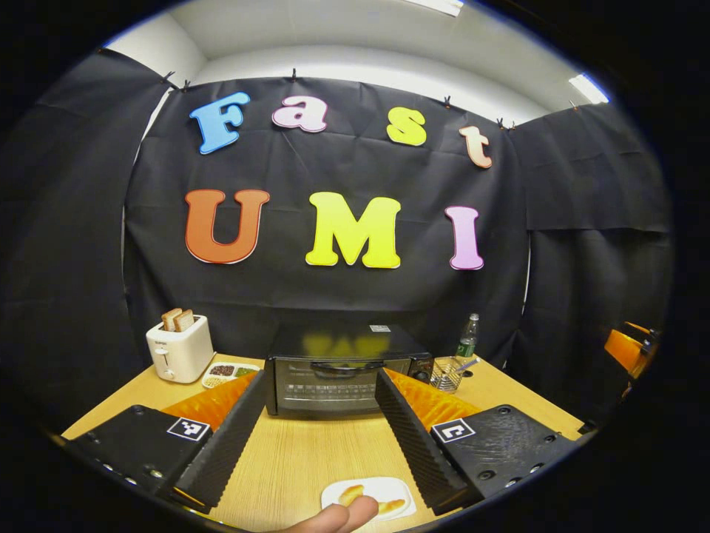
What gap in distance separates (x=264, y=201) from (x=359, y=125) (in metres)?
0.513

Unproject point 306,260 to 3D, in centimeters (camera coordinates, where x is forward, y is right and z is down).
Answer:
(73.6, -15.3, -2.3)

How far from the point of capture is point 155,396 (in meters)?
0.301

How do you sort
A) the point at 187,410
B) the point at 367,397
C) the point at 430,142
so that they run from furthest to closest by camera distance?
the point at 430,142
the point at 367,397
the point at 187,410

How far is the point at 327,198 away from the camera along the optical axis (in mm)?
757

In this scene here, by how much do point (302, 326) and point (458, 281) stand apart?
0.596 m

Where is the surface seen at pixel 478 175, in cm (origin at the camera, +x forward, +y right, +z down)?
(86.2, 54.9, -44.8)

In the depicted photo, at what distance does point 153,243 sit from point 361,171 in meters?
0.781

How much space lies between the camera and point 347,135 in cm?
77.4

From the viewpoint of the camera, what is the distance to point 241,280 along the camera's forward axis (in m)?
0.688

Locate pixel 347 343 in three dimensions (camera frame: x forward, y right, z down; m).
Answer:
(0.453, -0.013, 0.175)

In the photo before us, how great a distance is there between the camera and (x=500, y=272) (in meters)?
0.865

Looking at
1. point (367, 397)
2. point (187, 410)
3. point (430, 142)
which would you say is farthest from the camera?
point (430, 142)

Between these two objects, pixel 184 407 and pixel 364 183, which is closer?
pixel 184 407

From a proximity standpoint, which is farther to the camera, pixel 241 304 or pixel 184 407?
pixel 241 304

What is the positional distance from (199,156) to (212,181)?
0.470 ft

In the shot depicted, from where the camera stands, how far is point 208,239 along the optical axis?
0.660 m

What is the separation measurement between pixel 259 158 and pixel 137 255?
1.917 ft

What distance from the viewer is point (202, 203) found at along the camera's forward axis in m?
0.650

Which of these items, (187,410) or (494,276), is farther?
(494,276)

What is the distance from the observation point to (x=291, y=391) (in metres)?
0.362

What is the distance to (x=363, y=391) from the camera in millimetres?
395

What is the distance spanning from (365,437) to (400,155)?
3.242 ft
